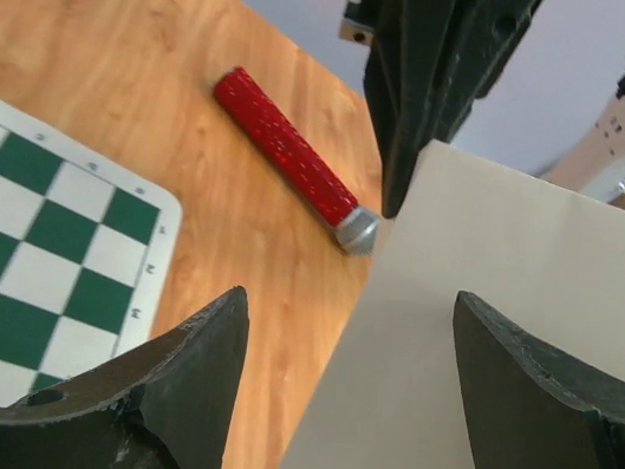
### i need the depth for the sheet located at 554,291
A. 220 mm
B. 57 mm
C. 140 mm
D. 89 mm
C

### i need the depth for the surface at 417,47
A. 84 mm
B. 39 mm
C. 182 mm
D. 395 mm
C

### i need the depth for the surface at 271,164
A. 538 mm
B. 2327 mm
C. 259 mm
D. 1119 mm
A

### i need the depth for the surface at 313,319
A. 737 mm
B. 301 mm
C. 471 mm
C

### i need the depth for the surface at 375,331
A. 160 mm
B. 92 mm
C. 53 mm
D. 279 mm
A

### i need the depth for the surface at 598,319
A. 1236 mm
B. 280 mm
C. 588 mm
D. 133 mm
D

